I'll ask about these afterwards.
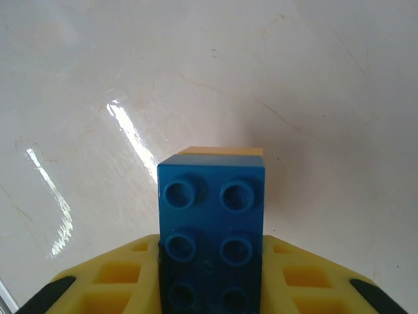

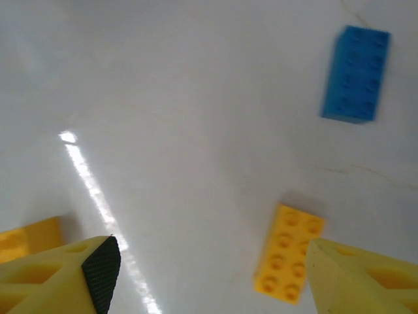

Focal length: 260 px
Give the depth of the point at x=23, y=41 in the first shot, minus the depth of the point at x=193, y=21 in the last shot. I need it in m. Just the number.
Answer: -0.04
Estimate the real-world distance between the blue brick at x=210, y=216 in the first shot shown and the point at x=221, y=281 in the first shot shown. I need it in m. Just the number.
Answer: 0.02
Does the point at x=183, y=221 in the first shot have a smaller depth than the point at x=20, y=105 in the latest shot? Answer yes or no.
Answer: Yes.
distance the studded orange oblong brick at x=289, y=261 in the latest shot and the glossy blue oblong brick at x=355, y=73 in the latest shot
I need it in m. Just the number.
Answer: 0.14
